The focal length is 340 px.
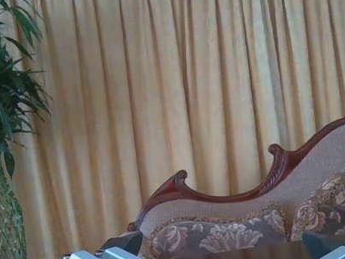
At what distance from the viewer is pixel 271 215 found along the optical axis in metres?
1.693

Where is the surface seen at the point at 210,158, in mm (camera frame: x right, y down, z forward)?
(278, 212, 2462)

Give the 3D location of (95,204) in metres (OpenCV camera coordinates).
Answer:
(-0.558, 0.549, 2.484)

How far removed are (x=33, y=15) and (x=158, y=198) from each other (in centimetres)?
157.0

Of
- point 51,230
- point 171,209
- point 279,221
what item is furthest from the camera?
point 51,230

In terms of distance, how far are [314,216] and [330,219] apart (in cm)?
7.9

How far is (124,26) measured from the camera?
2.501m

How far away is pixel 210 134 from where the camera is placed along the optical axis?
246.5cm

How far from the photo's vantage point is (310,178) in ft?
6.015

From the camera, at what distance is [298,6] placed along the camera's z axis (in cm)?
246.4

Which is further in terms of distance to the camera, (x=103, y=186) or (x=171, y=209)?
(x=103, y=186)

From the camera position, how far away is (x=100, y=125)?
2483 millimetres

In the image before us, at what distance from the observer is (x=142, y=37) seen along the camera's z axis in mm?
2498

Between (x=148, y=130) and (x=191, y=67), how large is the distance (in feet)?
1.793

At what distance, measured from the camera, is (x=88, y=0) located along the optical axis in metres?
2.507

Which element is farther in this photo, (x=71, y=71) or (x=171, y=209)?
(x=71, y=71)

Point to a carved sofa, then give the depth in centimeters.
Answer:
(273, 207), 172.5 centimeters

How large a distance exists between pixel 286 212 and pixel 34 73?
6.185 ft
